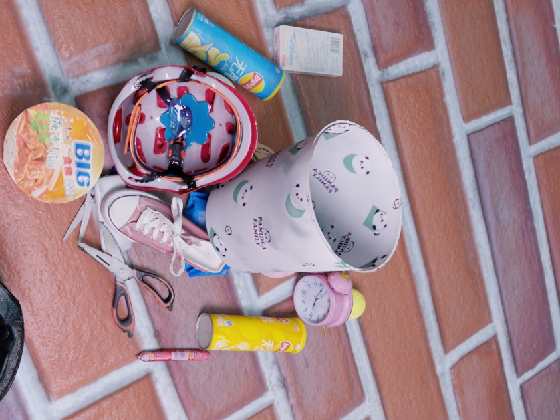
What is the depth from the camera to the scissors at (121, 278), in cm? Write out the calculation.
Edges: (84, 242), (130, 337)
Actual size across the line of sight ~ 18.5 cm
Apparent size = sqrt((130 - 84)**2 + (337 - 242)**2) = 106 px
Focal length ~ 610 px
Depth = focal length * actual size / apparent size = 610 * 18.5 / 106 = 106.5 cm
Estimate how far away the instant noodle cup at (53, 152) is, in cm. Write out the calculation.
Edges: (3, 152), (104, 152)
Actual size across the line of sight ~ 15.9 cm
Apparent size = 104 - 3 = 101 px
Depth = focal length * actual size / apparent size = 610 * 15.9 / 101 = 96.0 cm
